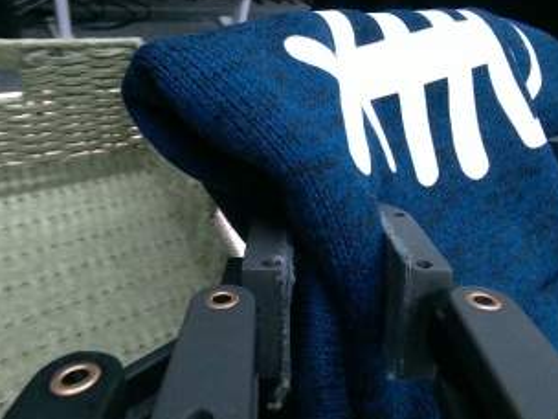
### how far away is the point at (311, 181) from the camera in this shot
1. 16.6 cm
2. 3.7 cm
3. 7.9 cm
3

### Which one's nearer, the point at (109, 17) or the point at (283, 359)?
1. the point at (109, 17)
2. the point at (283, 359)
2

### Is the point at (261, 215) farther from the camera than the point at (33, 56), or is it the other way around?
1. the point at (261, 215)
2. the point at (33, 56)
2

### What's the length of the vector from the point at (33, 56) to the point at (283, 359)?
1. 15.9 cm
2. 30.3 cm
2

